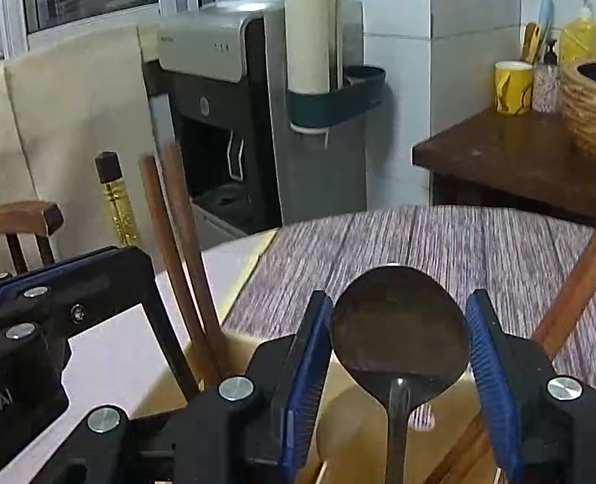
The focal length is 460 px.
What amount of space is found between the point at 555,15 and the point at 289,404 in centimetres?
108.3

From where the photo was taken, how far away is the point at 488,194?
0.720m

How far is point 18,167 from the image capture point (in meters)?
0.768

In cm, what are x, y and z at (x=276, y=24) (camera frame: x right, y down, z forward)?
(-4.6, -33.9, 66.4)

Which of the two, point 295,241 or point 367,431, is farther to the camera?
point 295,241

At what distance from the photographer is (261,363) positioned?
99 mm

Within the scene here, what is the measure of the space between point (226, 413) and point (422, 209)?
518mm

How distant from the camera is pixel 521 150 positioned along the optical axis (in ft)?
2.259

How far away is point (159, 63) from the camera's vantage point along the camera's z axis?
90.0 cm

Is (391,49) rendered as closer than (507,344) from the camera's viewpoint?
No

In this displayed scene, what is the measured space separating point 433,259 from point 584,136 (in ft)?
1.171

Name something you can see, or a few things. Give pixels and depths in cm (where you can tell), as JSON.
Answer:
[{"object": "chopstick", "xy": [118, 199]}, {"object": "metal spoon", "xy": [399, 339], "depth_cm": 11.3}]

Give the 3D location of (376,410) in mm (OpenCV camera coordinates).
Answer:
(30, 73, 183)

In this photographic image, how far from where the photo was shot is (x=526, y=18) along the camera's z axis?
0.878 meters

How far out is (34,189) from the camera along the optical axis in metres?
0.808

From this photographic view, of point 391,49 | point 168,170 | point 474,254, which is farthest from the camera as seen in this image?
point 391,49

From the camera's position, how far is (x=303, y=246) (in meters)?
0.523

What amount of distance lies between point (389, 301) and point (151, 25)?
0.930m
